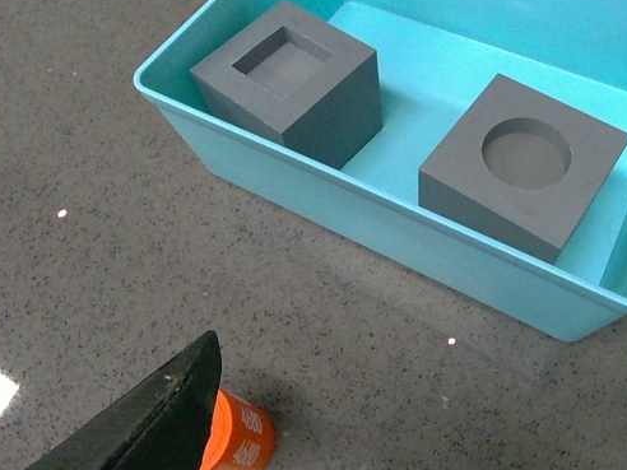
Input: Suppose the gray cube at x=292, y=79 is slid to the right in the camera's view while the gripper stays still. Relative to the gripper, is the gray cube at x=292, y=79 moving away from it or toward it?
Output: Toward it.
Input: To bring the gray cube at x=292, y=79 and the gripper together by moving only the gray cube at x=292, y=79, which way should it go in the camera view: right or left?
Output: Right.
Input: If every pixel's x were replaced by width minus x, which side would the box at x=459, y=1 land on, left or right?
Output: Left.
